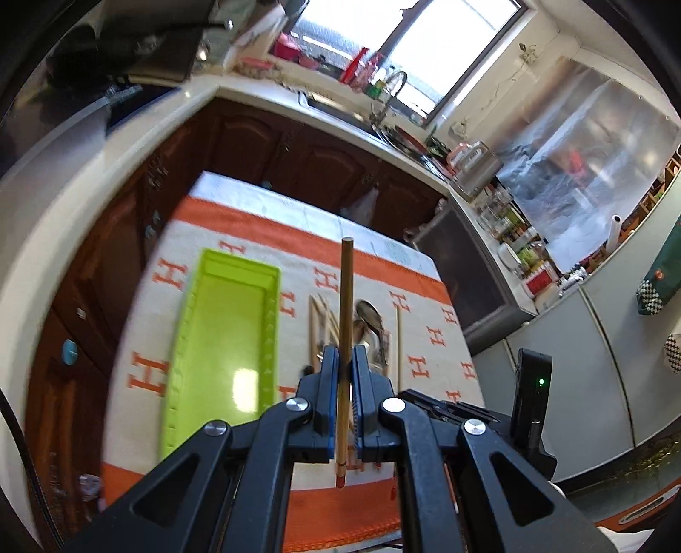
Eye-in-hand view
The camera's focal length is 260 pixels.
Query: How far does the surface at (547,197) lie from the point of view of this shot? Answer in cm. Format: JSON
Result: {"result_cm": 91.6}
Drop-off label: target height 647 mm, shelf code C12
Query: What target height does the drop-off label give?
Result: 647 mm
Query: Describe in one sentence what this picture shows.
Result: A black gripper holds up a wooden stick over a cloth-covered table with a tray and some utensils, in a kitchen with dark wooden cabinets.
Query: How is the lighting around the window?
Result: Very bright and overexposed
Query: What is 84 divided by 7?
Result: 84 divided by 7 is 12.
Query: How much distance separates the camera from the lime green tray near (221,336)? Answer in cm. Format: JSON
Result: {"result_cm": 31.0}
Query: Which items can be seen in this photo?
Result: A green tray, chopsticks, spoons, a patterned cloth, a black gripper, cabinets, a sink and a window are in view.
Query: What is the direct line distance between the surface at (396,408) and the lime green tray near (221,336)? Answer in cm. Format: JSON
Result: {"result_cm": 29.1}
Query: Does the surface at (337,317) fall at a range of less than 20 cm from the camera? Format: JSON
Result: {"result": false}
